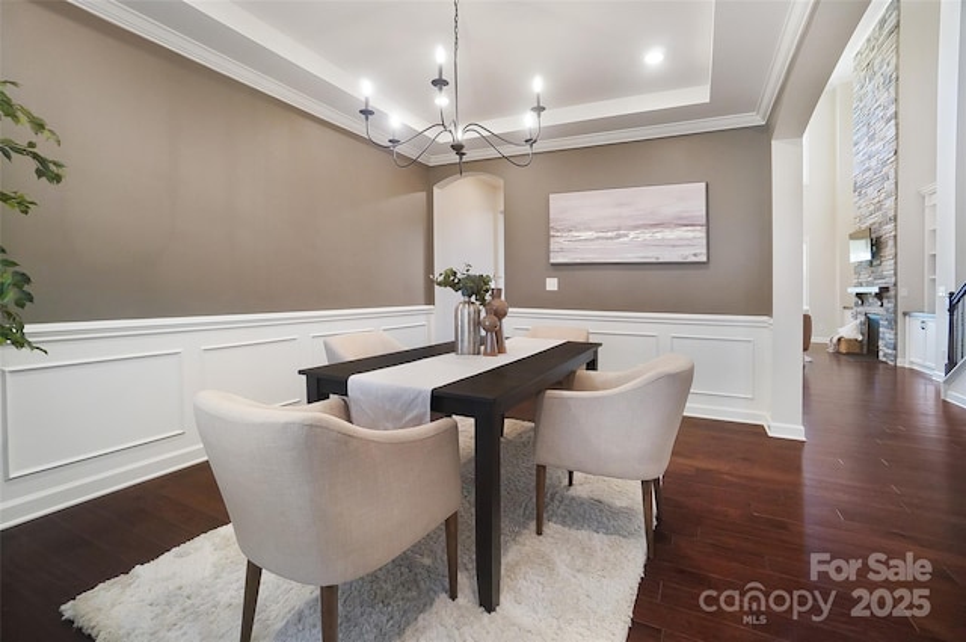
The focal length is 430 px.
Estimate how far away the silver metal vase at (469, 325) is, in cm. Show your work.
Edges: (467, 296), (467, 355)
True size ≈ 33.0 cm
Size in the image = 355 - 296 = 59 px
Depth = focal length * true size / size in the image = 430 * 33.0 / 59 = 240.5 cm
